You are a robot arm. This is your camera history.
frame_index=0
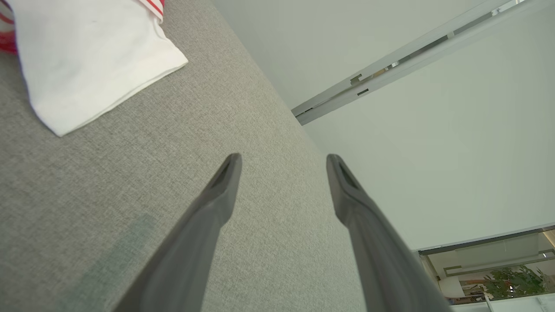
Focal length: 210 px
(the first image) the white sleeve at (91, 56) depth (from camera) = 14 cm
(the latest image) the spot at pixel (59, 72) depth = 13 cm
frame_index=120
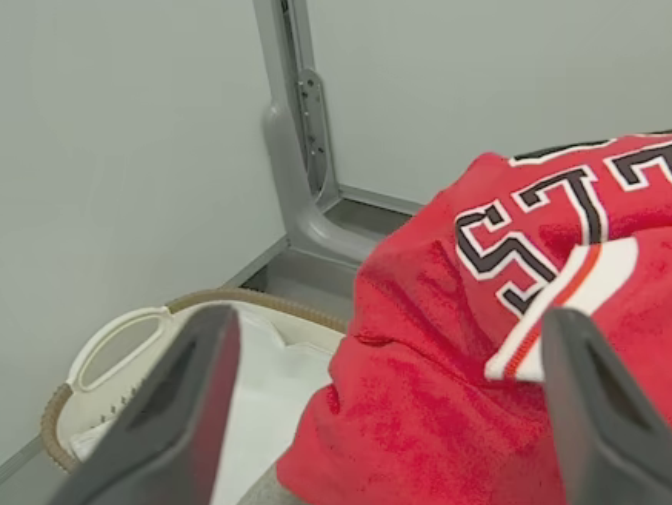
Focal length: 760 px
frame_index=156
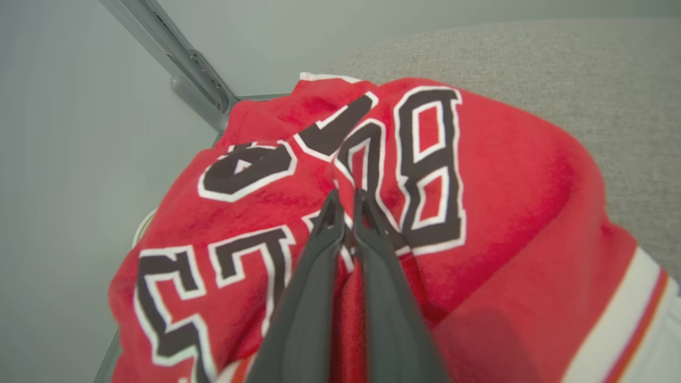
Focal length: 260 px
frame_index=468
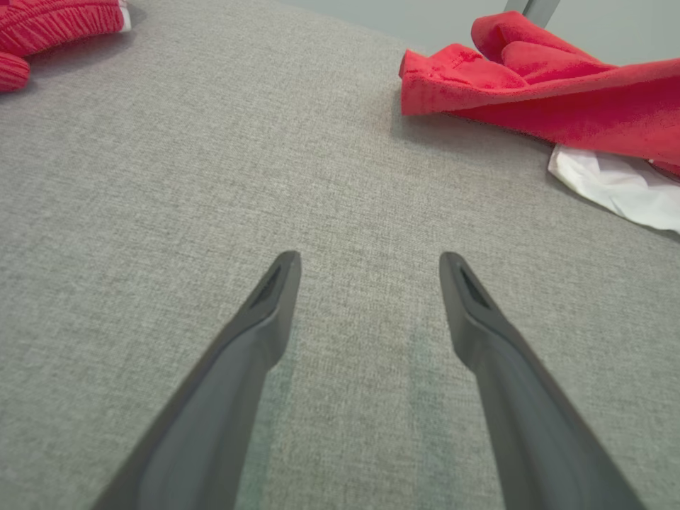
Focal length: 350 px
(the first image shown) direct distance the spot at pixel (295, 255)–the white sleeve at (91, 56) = 26 cm
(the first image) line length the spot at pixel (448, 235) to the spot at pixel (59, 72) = 139 cm
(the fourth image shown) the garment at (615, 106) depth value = 19 cm
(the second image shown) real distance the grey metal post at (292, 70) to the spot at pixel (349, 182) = 17 cm
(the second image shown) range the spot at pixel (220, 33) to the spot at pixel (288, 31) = 15 cm
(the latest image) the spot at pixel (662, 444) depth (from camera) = 12 cm
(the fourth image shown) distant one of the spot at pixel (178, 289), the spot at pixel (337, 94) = The spot at pixel (337, 94)
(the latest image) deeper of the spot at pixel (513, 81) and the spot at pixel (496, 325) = The spot at pixel (513, 81)
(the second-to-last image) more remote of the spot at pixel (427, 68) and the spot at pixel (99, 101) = The spot at pixel (99, 101)
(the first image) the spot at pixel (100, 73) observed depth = 14 cm
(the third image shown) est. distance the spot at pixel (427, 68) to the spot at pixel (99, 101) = 53 cm
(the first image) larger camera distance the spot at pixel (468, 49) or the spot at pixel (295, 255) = The spot at pixel (468, 49)
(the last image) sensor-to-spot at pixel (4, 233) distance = 13 cm
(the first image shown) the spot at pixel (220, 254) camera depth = 17 cm
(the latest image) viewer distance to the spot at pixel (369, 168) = 18 cm
